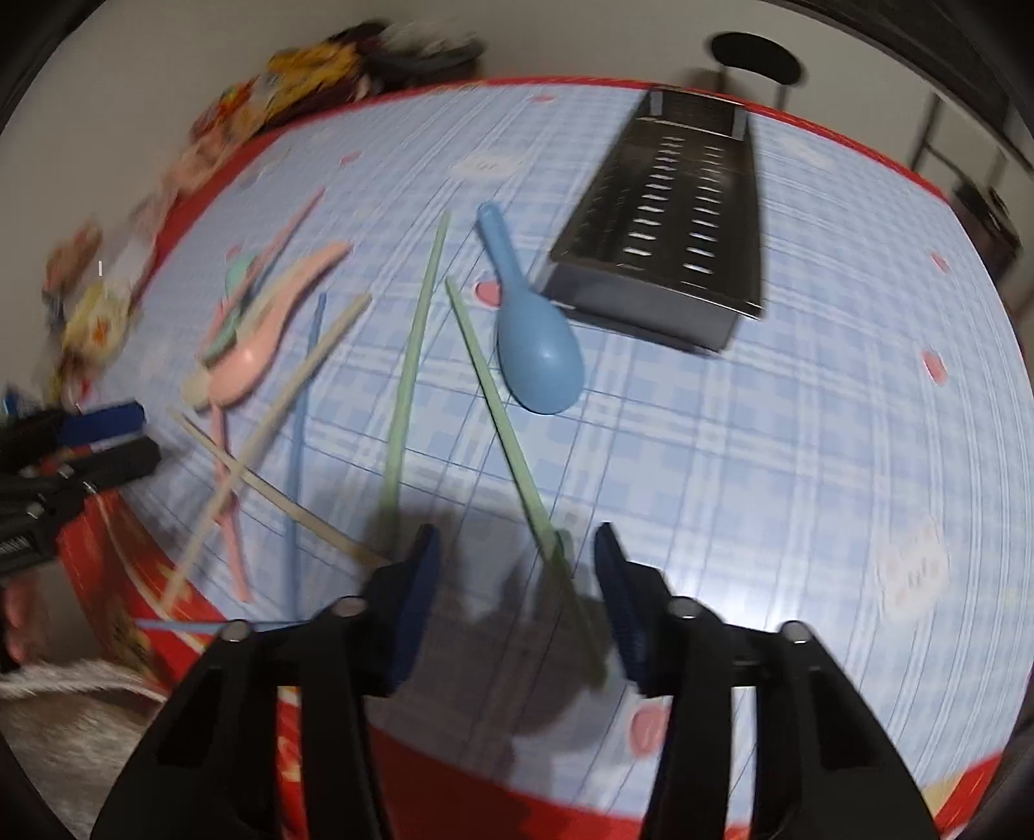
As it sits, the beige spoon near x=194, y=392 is 19 millimetres tall.
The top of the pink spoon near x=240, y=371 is 19 millimetres above the tabletop.
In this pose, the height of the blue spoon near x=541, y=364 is 19 millimetres.
